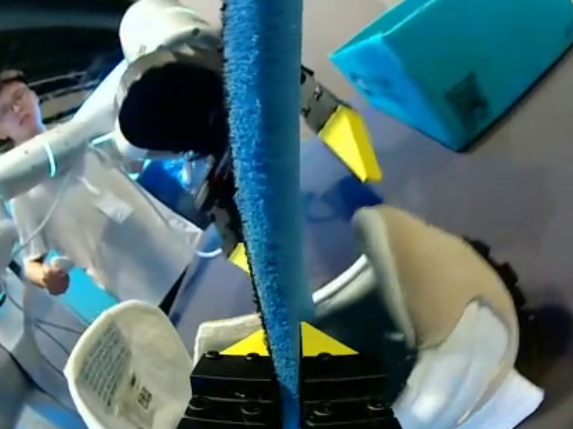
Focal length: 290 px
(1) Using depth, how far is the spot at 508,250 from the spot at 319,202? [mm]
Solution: roughly 307 millimetres
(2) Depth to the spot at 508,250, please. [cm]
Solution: roughly 15.2 centimetres
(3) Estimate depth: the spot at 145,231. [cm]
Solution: roughly 80.8 centimetres
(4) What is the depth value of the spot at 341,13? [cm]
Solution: roughly 135.1 centimetres
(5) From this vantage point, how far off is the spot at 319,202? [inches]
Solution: roughly 17.3 inches
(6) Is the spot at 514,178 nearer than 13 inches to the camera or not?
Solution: yes
